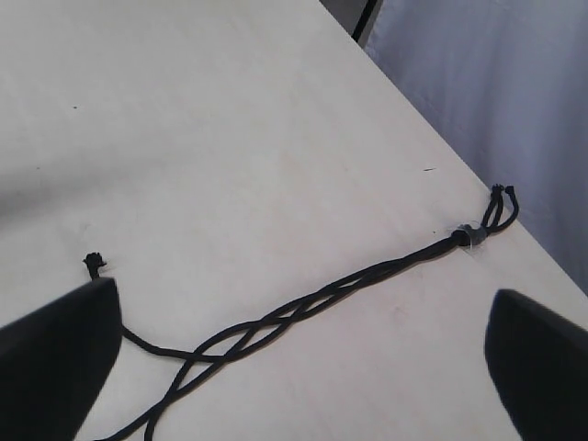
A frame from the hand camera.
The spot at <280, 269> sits 20.4 in from the camera.
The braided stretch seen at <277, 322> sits 18.7 in from the camera.
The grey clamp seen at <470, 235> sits 23.9 in from the camera.
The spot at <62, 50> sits 24.4 in from the camera.
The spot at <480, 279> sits 23.5 in from the camera.
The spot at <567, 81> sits 32.5 in from the camera.
